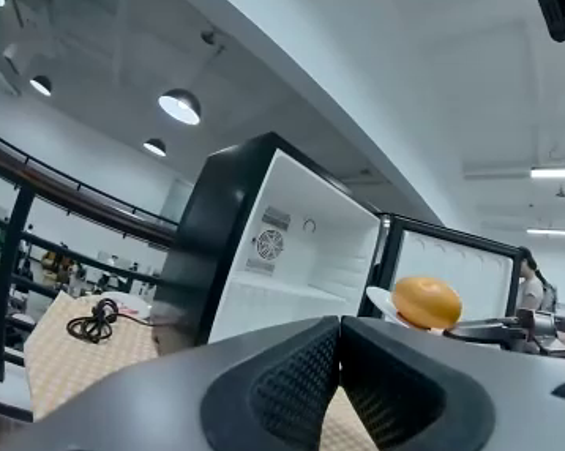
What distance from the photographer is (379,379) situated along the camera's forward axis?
0.08 meters

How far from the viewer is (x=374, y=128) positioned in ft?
6.11

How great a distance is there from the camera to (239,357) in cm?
7.6

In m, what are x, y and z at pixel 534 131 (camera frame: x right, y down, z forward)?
(3.491, -1.271, 2.026)

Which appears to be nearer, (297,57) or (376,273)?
(376,273)

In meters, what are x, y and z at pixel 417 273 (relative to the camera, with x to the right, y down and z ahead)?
(0.344, 0.134, 0.554)

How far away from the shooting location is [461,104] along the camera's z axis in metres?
2.39

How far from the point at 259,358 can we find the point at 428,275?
61.5cm

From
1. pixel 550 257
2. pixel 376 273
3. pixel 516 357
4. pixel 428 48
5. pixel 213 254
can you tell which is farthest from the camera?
pixel 550 257

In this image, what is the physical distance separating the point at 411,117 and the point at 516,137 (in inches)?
79.58

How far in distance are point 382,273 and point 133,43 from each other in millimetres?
4063

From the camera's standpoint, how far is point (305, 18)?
129.6 centimetres

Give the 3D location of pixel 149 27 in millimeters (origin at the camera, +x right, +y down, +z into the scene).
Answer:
(-1801, -2357, 2304)

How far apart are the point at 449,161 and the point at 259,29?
10.589ft

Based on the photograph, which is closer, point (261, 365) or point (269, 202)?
point (261, 365)

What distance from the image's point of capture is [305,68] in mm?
1377

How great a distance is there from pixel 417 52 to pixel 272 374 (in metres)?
3.24

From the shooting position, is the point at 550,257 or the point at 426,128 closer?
the point at 426,128

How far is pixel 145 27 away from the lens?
2.31 m

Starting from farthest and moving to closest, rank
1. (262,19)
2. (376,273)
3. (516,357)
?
(262,19) > (376,273) > (516,357)

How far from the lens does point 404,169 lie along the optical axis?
2.25m

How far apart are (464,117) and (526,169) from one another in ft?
5.41

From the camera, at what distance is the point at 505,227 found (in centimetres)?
418.0
